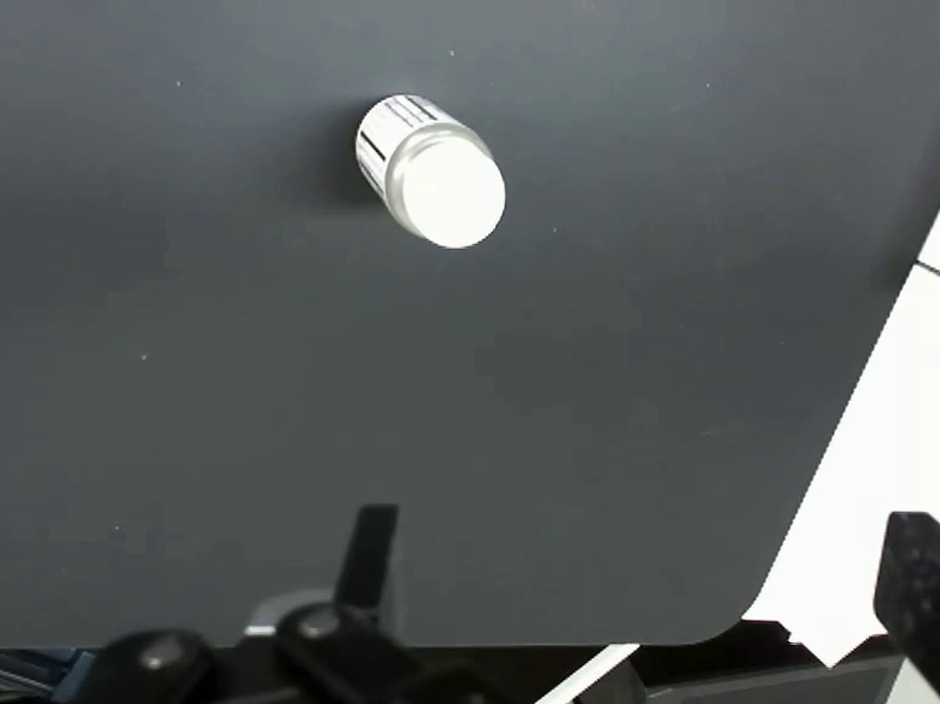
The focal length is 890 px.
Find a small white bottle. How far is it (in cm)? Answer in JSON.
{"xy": [423, 158], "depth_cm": 36.4}
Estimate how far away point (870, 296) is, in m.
0.59
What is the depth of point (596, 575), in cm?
63.9
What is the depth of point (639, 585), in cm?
65.6
